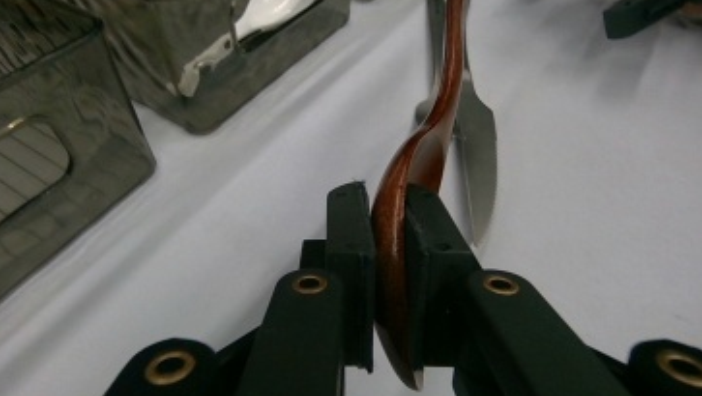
In terms of distance to the camera, between the spot at (391, 313) and the spot at (658, 271) the larger belongs to the spot at (658, 271).
The spot at (49, 163) lies at roughly twenty centimetres from the camera.
The vector from the spot at (666, 292) to the spot at (49, 163) has a length of thirty centimetres.
Of the spot at (41, 252) and the spot at (503, 321), the camera is farther from the spot at (41, 252).
The range from the camera to the spot at (666, 292) is nineteen centimetres.
The camera sees the spot at (598, 327) at a depth of eighteen centimetres.
The straight-line distance between the spot at (503, 321) and the spot at (658, 271) is eighteen centimetres.
